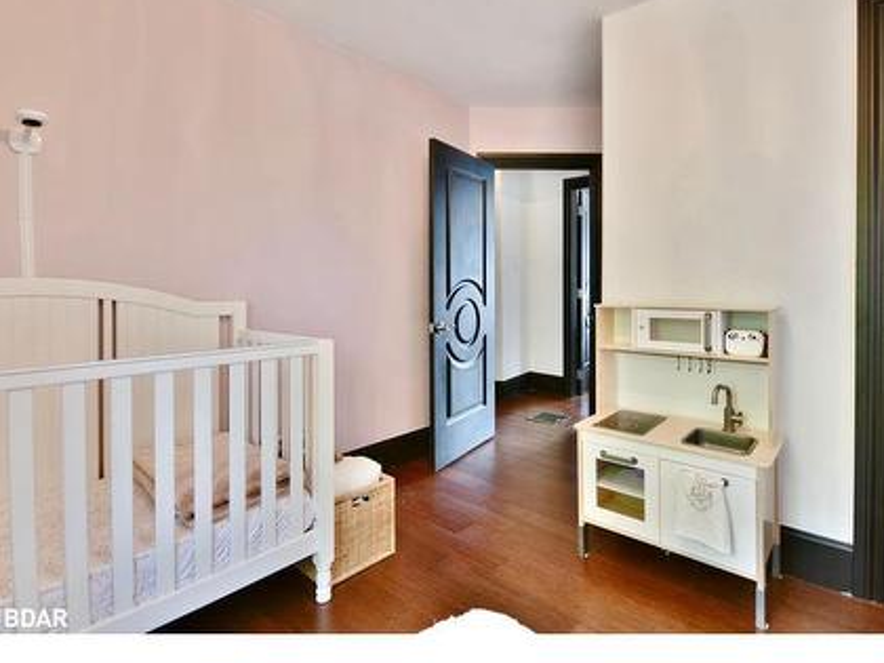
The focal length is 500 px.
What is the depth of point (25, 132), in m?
1.588
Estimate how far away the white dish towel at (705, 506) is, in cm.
162.8
